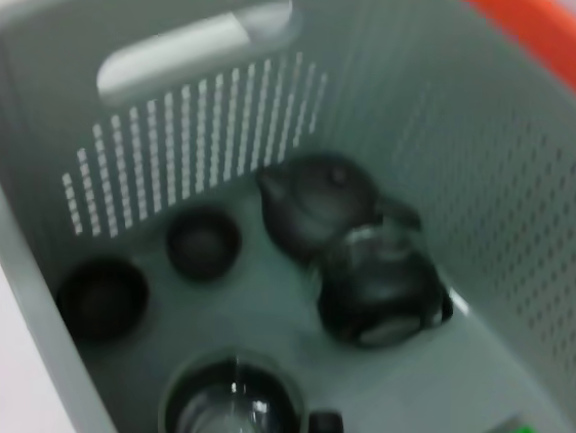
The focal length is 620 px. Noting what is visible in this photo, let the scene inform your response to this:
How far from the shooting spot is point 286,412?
13.55 inches

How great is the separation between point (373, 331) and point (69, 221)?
0.181m

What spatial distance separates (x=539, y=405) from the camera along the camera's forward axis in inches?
15.54

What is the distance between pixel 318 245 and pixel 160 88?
0.447 feet

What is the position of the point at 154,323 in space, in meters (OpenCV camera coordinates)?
(-0.082, 0.066, 0.383)

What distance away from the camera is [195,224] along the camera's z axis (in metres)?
0.403

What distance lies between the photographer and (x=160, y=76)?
1.028 ft

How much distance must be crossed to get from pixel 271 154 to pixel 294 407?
0.536 feet

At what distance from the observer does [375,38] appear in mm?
366

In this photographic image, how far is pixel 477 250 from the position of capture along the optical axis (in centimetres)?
39.4

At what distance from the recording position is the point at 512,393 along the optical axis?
396mm

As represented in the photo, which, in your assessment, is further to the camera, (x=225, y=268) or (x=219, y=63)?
(x=225, y=268)

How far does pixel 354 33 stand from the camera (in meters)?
0.364

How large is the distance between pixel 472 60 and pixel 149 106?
0.560 feet

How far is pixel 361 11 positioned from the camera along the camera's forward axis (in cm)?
35.2

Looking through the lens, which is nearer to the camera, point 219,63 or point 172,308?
point 219,63

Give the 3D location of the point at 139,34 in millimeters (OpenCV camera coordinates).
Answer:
(-64, -79, 271)

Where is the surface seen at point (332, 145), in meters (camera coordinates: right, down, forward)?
(0.031, -0.050, 0.434)

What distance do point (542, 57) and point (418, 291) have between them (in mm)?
136

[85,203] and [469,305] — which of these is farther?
[469,305]

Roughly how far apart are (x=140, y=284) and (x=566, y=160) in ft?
0.817
